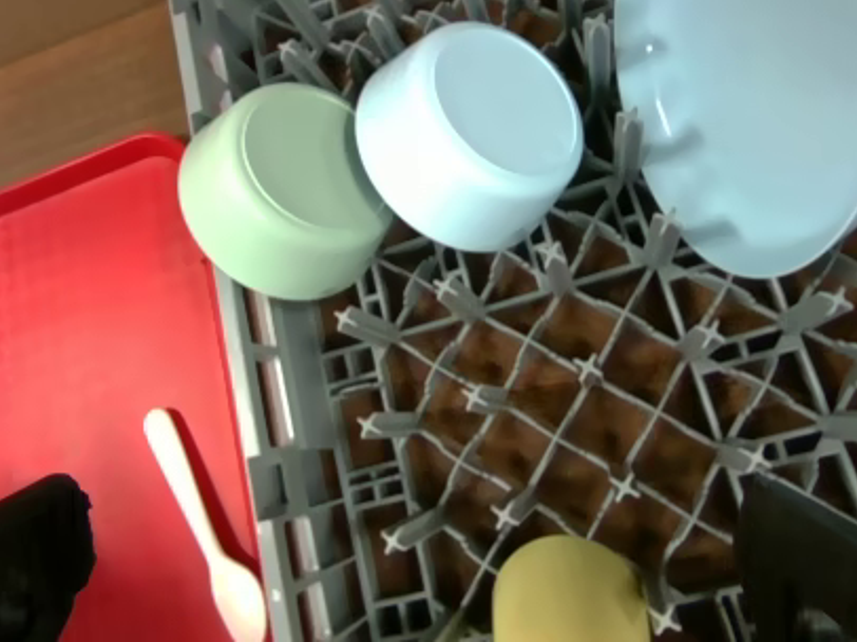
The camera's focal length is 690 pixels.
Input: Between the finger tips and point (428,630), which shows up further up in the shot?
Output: In the shot, the finger tips appear further up.
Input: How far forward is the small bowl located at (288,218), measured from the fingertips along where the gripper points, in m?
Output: Something like 0.231 m.
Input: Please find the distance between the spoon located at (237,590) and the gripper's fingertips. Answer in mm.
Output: approx 358 mm
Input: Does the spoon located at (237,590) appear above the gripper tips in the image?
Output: No.
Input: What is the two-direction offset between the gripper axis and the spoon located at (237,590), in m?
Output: It's 0.104 m left and 0.271 m down in the gripper's frame.
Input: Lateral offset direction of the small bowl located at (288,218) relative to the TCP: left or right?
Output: It's left for the small bowl located at (288,218).
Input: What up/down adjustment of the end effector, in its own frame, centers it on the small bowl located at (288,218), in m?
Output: Shift 0.046 m down.
